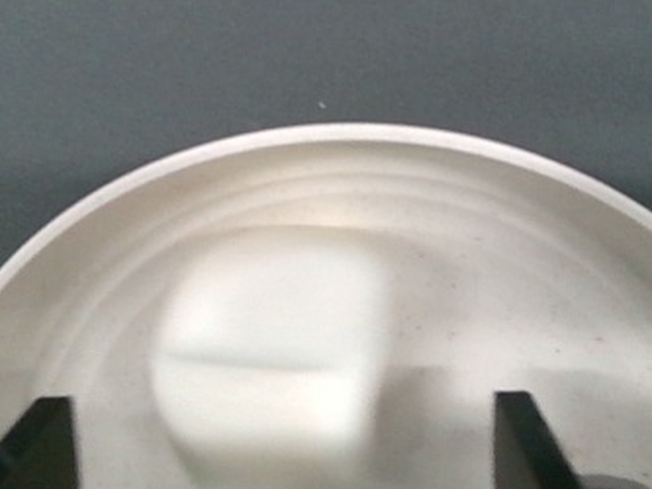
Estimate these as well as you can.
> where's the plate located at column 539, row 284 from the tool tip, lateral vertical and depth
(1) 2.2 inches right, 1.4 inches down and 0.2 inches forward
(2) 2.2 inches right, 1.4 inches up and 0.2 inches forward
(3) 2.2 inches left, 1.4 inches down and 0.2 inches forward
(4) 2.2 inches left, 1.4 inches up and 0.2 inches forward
2
